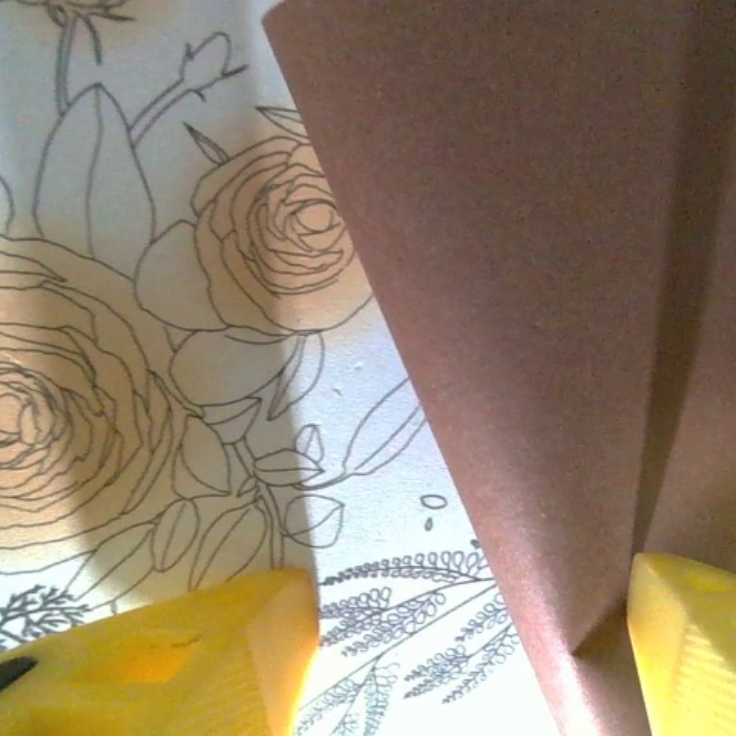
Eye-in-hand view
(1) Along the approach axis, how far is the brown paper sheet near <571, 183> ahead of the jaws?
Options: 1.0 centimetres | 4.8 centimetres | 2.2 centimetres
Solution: 2.2 centimetres
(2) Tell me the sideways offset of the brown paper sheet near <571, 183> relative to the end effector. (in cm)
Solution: 1.5 centimetres to the right
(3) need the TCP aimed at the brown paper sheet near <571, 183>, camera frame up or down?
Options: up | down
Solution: up
